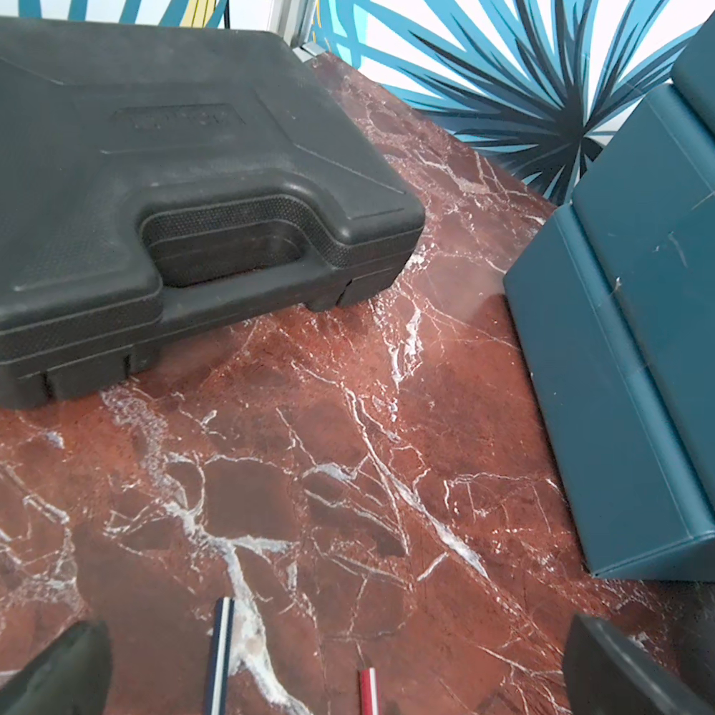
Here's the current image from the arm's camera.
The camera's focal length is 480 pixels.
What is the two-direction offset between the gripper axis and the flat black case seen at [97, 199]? Left 10.0 centimeters; up 5.6 centimeters
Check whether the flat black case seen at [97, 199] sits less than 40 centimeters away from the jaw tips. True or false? True
